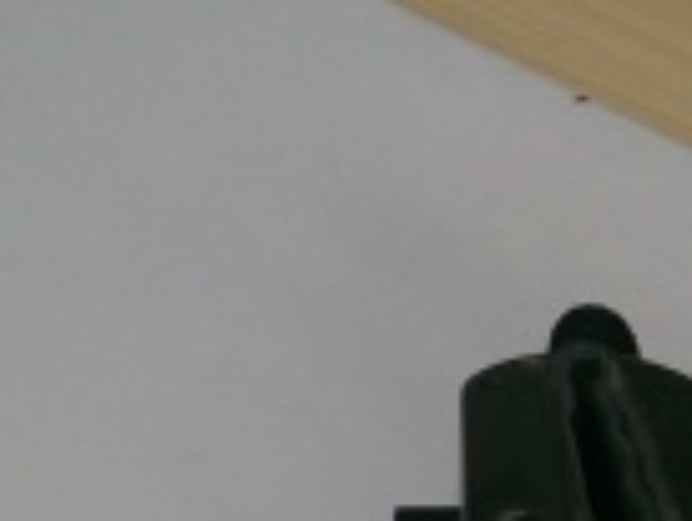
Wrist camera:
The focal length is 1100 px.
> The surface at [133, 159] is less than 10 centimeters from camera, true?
No.
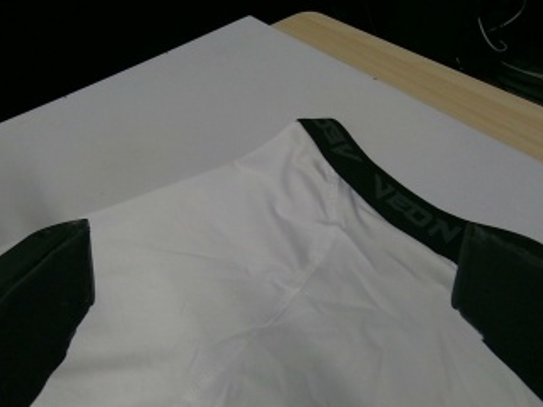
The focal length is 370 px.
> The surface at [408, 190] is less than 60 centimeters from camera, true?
Yes.
